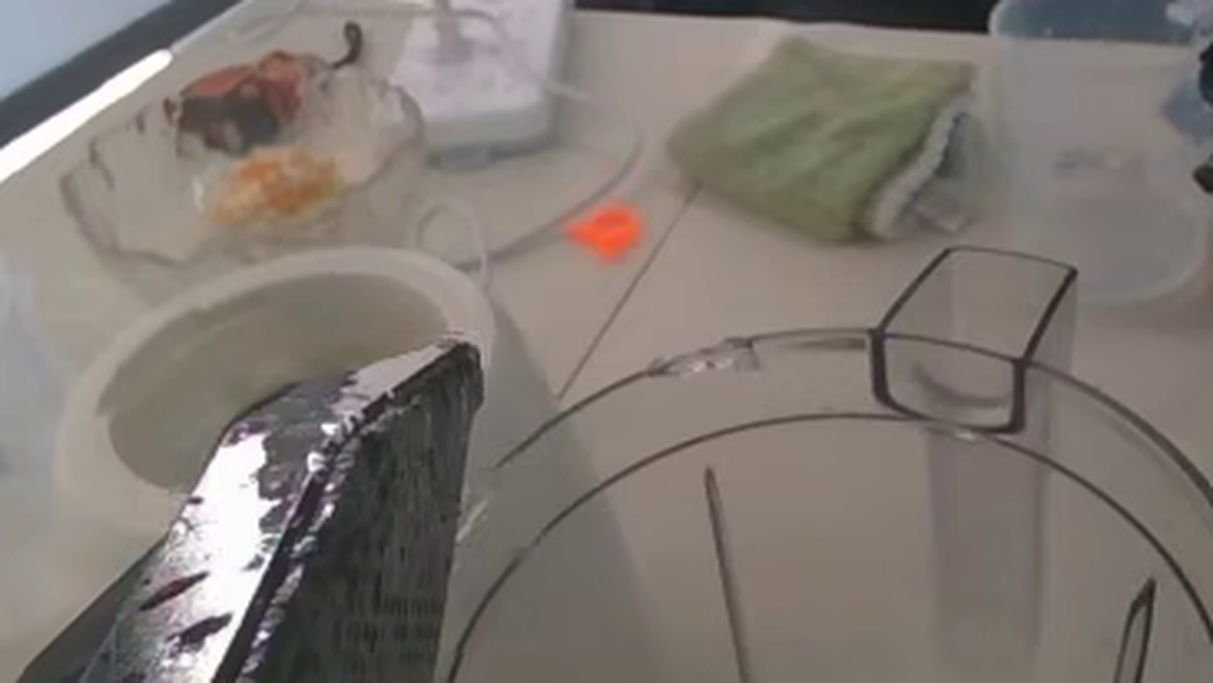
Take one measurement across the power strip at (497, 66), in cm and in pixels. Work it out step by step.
Actual size ≈ 9.2 cm
Edges: (392, 78), (564, 59)
Size in the image = √((564 − 392)² + (78 − 59)²) = 173 px
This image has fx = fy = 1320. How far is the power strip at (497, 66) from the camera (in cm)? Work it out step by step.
Distance = focal length × actual size ÷ size in the image = 1320 × 9.2 ÷ 173 = 70.2 cm
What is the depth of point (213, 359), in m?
0.33
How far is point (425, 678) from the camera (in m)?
0.09
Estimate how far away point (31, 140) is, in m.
0.88
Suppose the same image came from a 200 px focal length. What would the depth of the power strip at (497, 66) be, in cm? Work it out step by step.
Distance = focal length × actual size ÷ size in the image = 200 × 9.2 ÷ 173 = 10.6 cm
